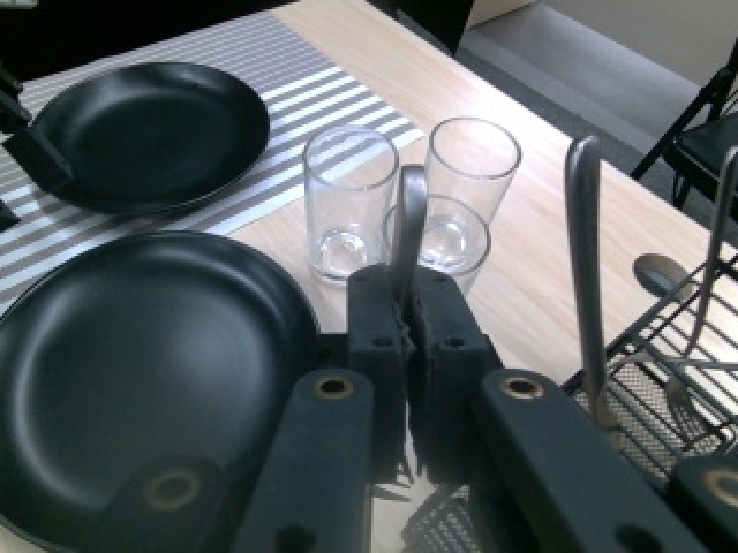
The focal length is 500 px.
The estimated depth of the thin metal utensil handle at pixel x=409, y=220 from the camera is 91 mm.
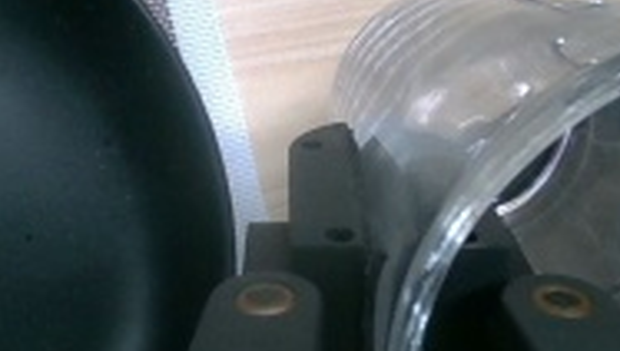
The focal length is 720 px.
The estimated depth of pixel x=280, y=183 from the camera is 231 mm.
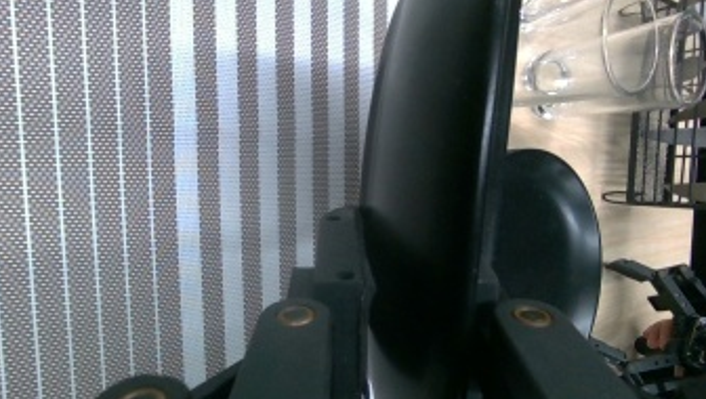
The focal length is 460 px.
The estimated depth of the plate at pixel x=431, y=154 from the camera is 78 mm.
